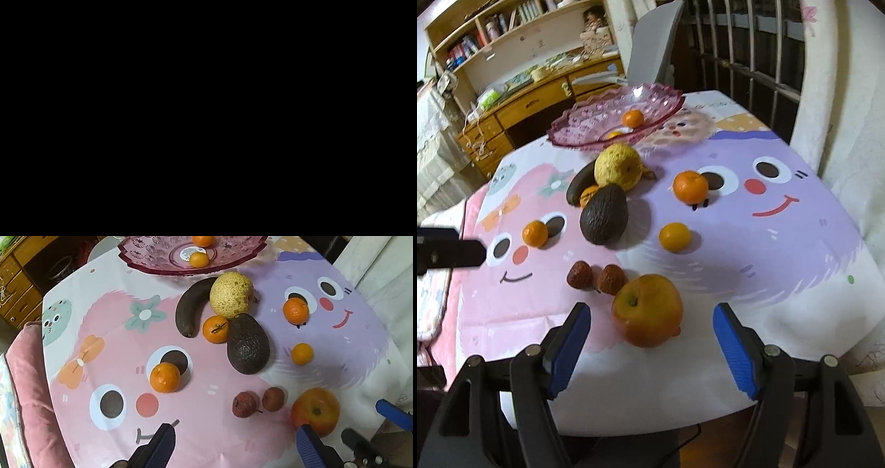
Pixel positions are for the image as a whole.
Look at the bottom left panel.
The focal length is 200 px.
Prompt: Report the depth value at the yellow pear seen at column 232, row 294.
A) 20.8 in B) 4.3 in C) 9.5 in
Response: C)

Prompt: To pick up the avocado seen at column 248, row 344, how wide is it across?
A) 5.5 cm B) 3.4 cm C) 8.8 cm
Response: A)

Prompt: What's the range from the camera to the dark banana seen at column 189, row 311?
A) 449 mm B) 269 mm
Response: B)

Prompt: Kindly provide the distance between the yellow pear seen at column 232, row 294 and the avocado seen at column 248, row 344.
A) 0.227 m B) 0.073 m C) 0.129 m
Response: B)

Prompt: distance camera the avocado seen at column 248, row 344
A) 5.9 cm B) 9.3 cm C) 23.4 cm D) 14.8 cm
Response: C)

